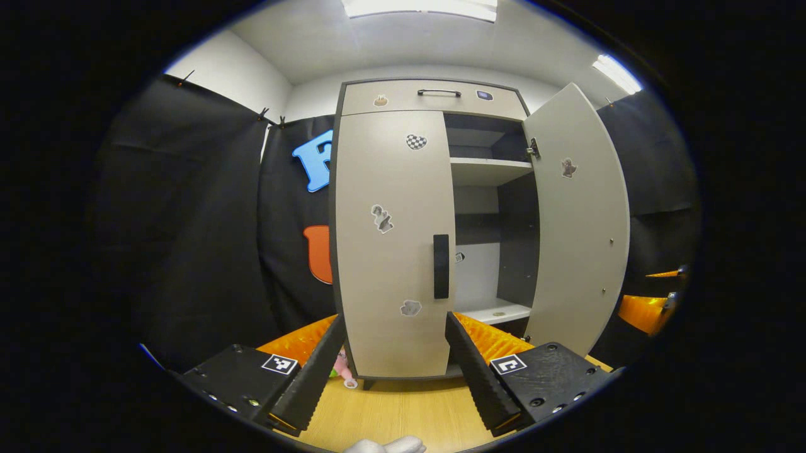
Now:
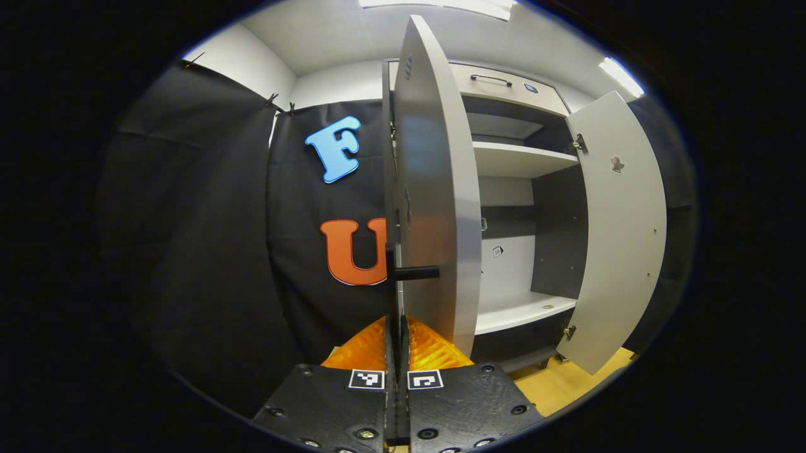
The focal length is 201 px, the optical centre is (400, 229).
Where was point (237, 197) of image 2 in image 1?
[233, 204]
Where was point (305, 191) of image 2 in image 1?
[291, 199]
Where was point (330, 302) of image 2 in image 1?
[312, 298]
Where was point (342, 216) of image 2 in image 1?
[322, 222]
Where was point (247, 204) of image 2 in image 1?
[241, 210]
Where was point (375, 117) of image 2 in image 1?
hidden
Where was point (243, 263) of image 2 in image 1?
[237, 261]
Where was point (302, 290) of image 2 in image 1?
[288, 287]
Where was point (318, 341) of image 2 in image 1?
hidden
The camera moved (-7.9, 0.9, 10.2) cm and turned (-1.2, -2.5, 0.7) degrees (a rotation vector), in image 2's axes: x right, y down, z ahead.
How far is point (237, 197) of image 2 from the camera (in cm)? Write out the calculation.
Same point in image 1: (233, 204)
Lens distortion: too large to triangulate
Estimated depth ≈ 57.1 cm
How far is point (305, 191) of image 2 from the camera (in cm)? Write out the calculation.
Same point in image 1: (291, 199)
Lens distortion: too large to triangulate
Estimated depth ≈ 74.0 cm
